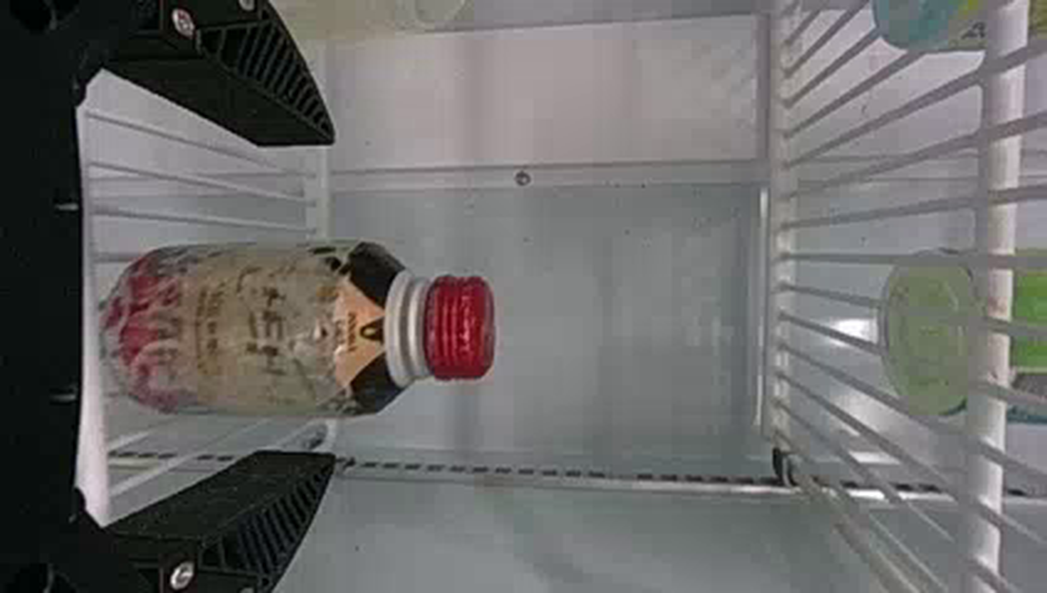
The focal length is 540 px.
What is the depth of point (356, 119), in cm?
34.4
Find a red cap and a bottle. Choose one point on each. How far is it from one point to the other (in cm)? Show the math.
Red cap: pixel (460, 307), depth ≈ 18.0 cm
Bottle: pixel (255, 329), depth ≈ 17.2 cm
Gap in the image plane ≈ 6.5 cm
Depth gap = 18.0 - 17.2 = 0.8 cm
Distance = sqrt(gap in the image plane^2 + depth gap^2) = sqrt(6.5^2 + 0.8^2) = 6.5 cm
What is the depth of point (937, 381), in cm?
17.0
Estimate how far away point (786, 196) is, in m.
0.29
